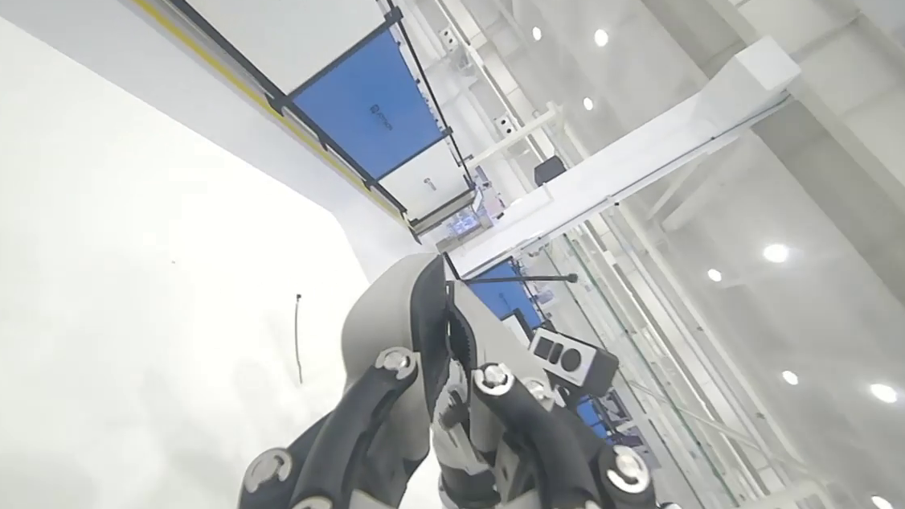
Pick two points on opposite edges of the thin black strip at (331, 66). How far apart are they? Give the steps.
Actual size ≈ 85.6 cm
Edges: (291, 99), (400, 11)
Apparent size = √((400 - 291)² + (99 - 11)²) = 140 px
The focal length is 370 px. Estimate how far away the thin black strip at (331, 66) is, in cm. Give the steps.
Depth = focal length · actual size / apparent size = 370 · 85.6 / 140 = 226.2 cm
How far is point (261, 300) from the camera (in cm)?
42.6
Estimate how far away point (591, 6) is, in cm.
353.0
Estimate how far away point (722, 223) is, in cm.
348.1
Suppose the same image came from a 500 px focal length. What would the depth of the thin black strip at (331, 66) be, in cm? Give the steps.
Depth = focal length · actual size / apparent size = 500 · 85.6 / 140 = 305.7 cm
